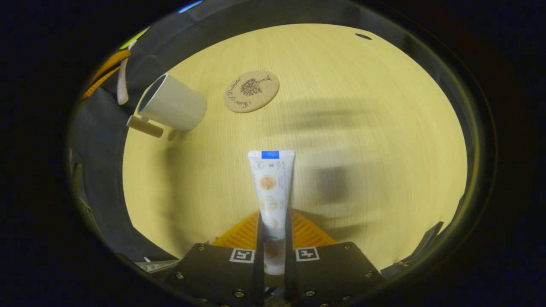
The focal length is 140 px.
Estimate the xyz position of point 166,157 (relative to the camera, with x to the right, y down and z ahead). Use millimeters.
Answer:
(-172, -19, 190)

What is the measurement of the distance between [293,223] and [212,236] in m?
0.113

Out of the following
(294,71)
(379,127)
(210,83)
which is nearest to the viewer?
(379,127)

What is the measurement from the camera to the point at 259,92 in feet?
0.505

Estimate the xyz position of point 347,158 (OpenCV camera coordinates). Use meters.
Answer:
(0.077, -0.010, 0.123)

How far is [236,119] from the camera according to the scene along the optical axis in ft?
0.527

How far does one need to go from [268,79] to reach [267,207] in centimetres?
17.9

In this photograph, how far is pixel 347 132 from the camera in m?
0.126

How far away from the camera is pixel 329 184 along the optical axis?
0.408 feet

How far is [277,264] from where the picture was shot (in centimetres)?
11.8

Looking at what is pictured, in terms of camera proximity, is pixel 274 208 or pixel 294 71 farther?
pixel 294 71

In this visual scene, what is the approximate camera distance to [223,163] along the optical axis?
15.6cm

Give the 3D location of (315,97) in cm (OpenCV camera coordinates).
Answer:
(5.4, -9.3, 14.0)

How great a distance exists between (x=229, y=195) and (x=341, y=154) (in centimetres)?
12.7

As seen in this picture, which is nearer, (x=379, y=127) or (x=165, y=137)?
(x=379, y=127)

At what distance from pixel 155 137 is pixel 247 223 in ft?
0.883

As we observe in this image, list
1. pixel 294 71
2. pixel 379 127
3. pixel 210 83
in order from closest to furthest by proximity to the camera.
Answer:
pixel 379 127 → pixel 294 71 → pixel 210 83

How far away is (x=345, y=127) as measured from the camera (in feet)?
0.416

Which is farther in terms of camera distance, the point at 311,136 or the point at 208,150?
the point at 208,150

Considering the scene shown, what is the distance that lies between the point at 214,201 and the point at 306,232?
0.110 meters

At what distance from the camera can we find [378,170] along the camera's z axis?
0.367 ft

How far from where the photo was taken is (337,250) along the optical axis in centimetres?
6.6

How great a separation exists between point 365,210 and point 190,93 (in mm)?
259
